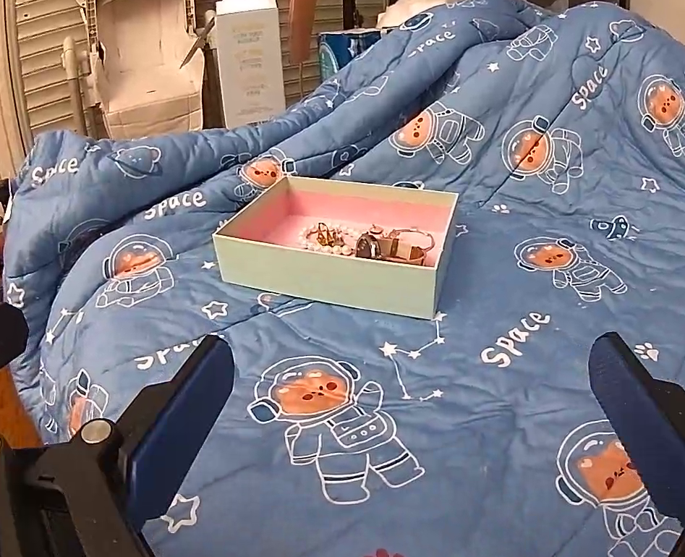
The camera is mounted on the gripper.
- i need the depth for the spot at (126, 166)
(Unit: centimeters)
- 45 cm
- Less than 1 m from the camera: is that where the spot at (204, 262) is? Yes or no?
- yes
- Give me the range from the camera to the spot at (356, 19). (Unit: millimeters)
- 1072 mm
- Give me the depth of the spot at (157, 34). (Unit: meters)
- 1.28 m
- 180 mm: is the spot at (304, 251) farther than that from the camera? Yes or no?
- yes
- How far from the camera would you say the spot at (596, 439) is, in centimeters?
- 23 cm
